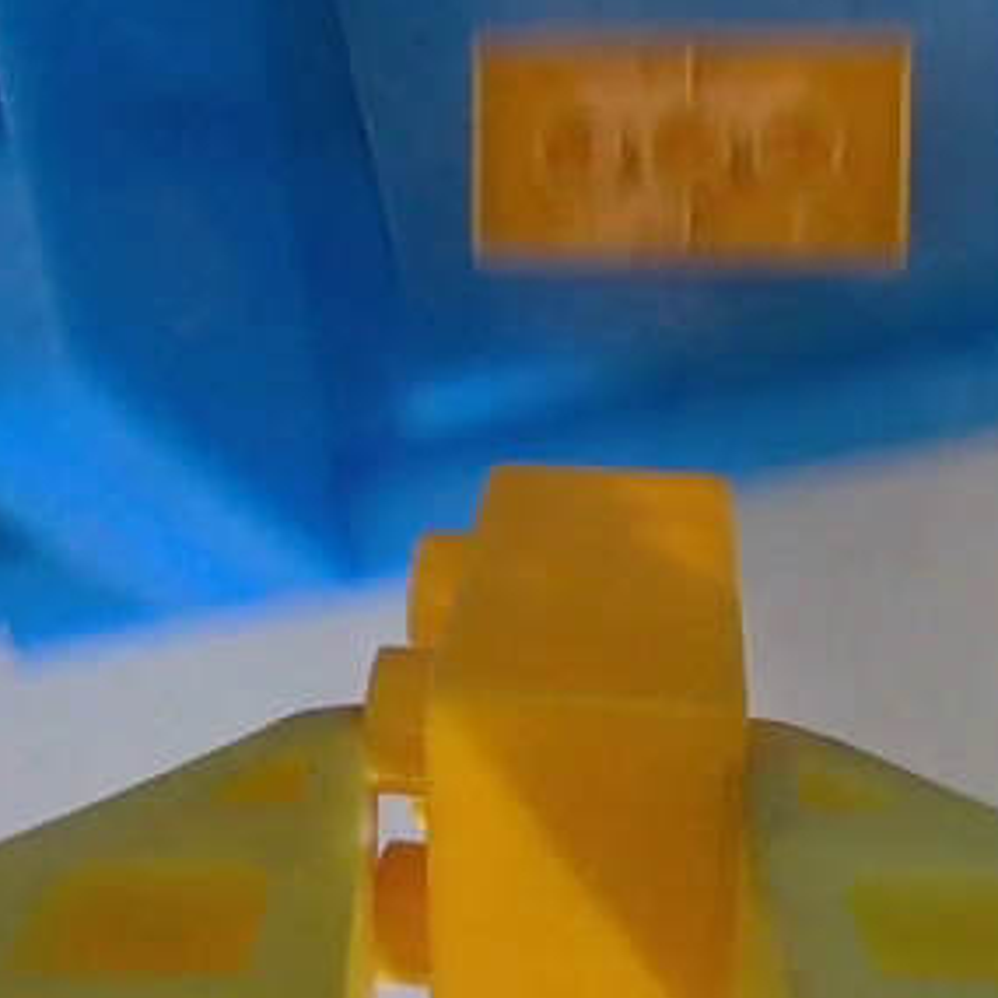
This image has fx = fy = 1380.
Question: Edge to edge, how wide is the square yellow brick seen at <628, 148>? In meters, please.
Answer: Around 0.03 meters across.

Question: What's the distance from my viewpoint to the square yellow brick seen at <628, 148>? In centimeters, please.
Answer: Around 20 centimeters.

